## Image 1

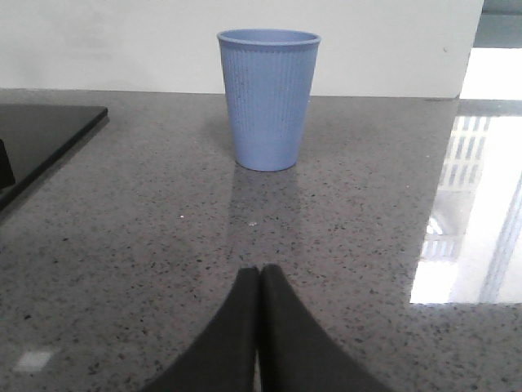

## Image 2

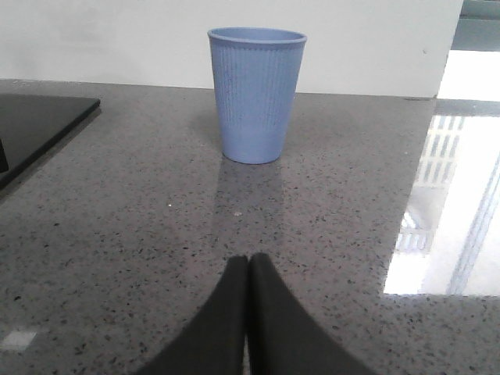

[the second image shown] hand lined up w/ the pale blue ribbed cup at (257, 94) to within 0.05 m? yes
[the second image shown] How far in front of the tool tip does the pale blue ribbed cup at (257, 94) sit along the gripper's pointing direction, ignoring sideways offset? about 0.204 m
